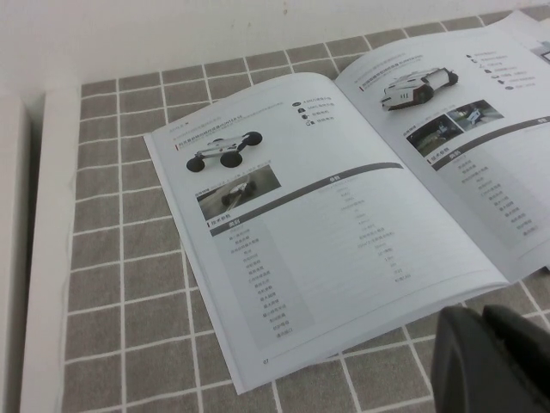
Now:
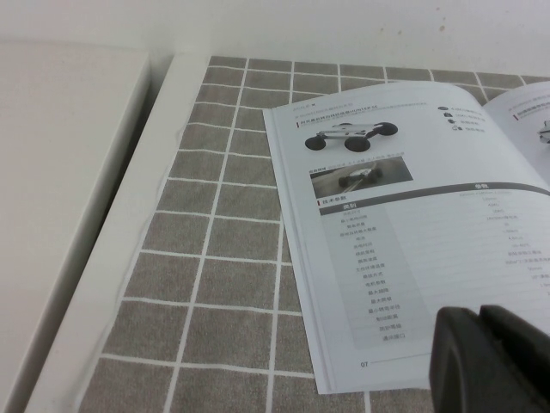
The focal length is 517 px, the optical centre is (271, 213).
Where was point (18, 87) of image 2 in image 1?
out of view
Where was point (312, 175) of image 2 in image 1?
[198, 198]
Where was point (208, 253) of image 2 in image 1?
[126, 298]
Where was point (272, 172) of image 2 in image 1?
[165, 201]
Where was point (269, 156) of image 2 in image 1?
[159, 184]
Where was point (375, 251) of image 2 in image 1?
[261, 261]
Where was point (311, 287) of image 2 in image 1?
[216, 306]
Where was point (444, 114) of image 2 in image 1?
[298, 111]
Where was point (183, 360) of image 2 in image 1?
[127, 401]
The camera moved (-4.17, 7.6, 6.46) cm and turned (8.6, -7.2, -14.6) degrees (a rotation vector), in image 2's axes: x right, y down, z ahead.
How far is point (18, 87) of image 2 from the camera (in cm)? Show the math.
In image 1: out of view, so can't triangulate
Depth by eye ≈ 49.1 cm
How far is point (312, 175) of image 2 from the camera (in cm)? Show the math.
In image 1: (198, 198)
Lens distortion: small
Without the rotation = (198, 198) rotated by (-8.6, 7.2, 14.6) degrees = (259, 265)
Parallax in y = 265 - 175 = 90 px
Pixels from centre = 265 - 213 = 52 px
Depth = (focal length × move down - pixels from centre × move ahead) / parallax = (517 × 7.6 - 52 × 6.46) / 90 = (3929.2 - 335.92) / 90 = 3593.28 / 90 = 39.9 cm
